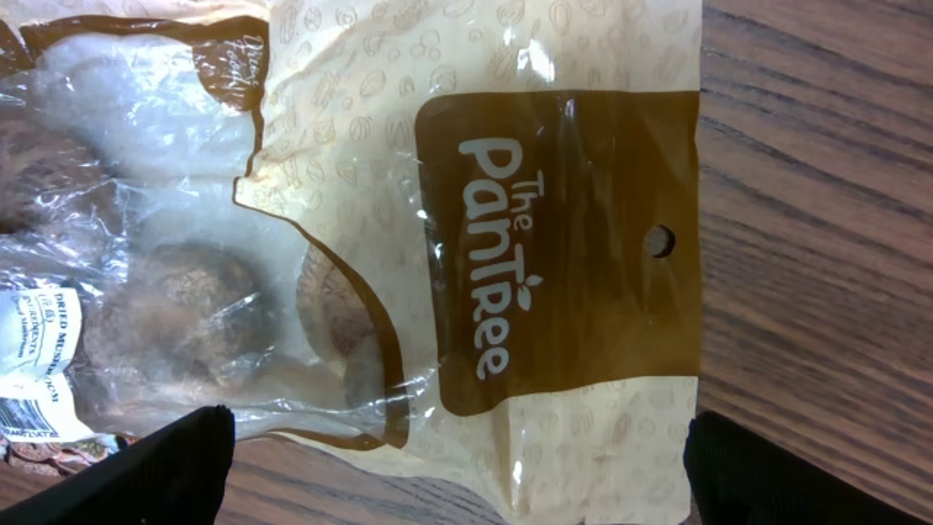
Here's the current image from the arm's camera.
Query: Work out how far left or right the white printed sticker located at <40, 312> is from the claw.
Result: left 115 mm
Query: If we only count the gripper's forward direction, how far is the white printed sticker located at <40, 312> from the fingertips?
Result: roughly 37 mm
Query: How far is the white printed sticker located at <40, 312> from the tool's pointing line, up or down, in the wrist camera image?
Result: up 5 mm
